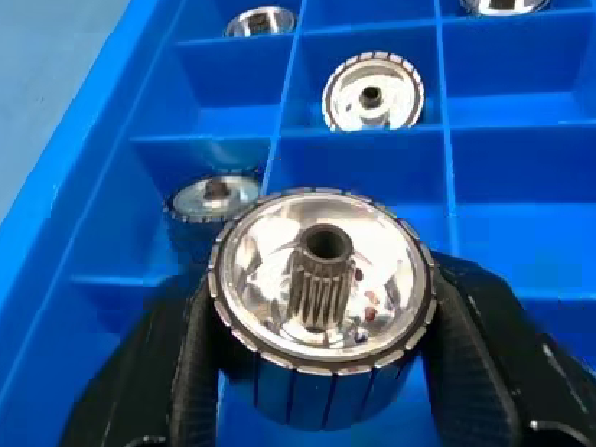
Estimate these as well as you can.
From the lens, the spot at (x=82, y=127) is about 0.17 metres away.
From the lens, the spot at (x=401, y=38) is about 0.21 metres away.
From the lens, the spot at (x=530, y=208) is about 0.19 metres away.
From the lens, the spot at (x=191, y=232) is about 0.17 metres away.
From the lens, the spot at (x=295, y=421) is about 0.10 metres away.
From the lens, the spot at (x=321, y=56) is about 0.22 metres away.
